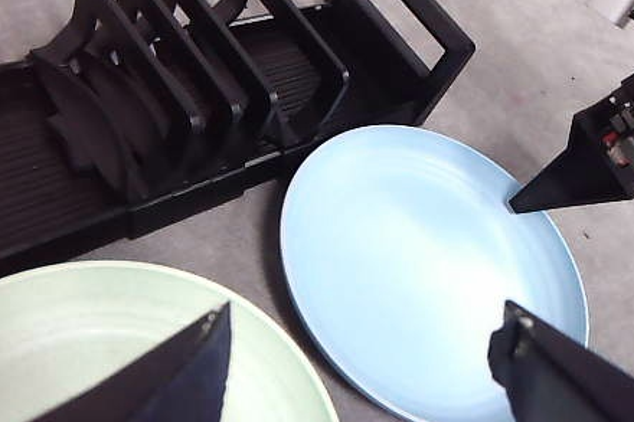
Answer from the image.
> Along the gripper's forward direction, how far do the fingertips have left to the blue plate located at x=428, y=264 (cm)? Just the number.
25.7
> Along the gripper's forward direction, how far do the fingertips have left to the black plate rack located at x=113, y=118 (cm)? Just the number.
23.5
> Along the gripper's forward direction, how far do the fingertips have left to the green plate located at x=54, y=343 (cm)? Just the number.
14.0
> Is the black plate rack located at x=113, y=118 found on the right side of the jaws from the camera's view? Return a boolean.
False
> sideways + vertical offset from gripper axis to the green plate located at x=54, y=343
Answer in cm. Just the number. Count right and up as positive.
-13.7, -9.1
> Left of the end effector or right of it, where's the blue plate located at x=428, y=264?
right
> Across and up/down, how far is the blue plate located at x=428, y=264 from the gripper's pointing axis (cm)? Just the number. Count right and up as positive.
3.7, -11.2
